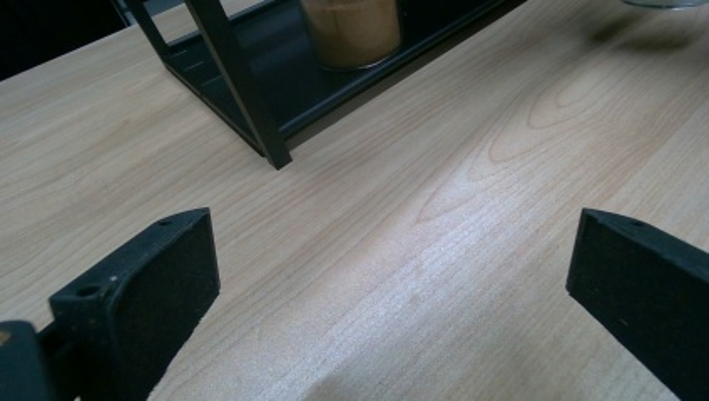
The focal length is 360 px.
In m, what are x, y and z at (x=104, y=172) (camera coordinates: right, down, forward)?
(-0.135, -0.015, 0.195)

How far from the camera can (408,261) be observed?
0.397ft

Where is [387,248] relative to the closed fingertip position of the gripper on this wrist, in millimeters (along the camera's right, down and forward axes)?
(2, 9, 13)

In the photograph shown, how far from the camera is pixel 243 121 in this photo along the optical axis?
18.6cm

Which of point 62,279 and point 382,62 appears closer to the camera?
point 62,279

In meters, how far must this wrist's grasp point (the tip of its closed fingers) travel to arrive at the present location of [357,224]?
0.025

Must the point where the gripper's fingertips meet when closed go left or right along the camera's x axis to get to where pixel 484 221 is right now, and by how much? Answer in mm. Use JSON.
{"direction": "right", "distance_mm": 36}

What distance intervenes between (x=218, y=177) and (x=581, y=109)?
0.546 ft

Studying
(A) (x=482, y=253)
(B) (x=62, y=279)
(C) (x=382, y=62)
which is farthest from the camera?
(C) (x=382, y=62)

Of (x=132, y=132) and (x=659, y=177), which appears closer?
(x=659, y=177)

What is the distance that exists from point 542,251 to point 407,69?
13.6cm

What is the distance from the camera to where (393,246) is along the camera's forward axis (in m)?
0.126

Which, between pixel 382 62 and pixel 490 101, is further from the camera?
pixel 382 62

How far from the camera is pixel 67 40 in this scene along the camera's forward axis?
64.86 inches

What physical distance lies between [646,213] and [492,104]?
8.0 cm

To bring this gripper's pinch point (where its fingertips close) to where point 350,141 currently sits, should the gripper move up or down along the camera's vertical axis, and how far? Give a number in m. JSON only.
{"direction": "up", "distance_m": 0.036}

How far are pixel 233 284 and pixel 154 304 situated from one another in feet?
0.227

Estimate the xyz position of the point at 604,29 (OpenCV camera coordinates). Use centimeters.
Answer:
(13.7, -9.5, 19.8)

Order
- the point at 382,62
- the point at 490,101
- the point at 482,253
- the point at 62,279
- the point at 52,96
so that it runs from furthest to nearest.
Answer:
the point at 52,96, the point at 382,62, the point at 490,101, the point at 62,279, the point at 482,253

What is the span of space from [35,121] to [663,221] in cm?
36.3

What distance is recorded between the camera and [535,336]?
0.317 ft

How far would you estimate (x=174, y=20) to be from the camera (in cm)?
38.7

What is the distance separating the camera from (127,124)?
0.229m

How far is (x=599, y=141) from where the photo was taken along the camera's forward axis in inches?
5.54

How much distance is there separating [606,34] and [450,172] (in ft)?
0.439

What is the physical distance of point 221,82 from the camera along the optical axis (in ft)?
0.709

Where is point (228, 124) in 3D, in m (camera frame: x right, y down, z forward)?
(-0.069, -0.043, 0.200)
